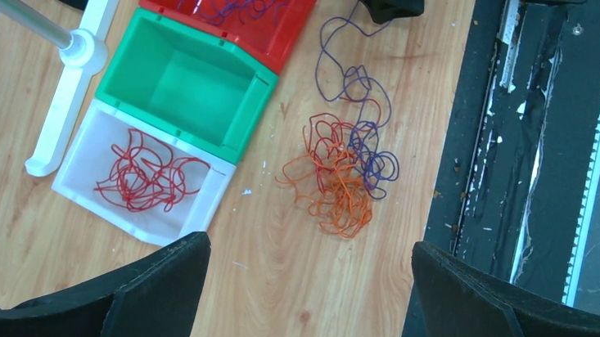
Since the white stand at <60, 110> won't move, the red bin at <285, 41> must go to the left in the image to meet it.
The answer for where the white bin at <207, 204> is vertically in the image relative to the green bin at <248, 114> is down.
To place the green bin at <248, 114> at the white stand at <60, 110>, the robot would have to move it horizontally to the left in the image.
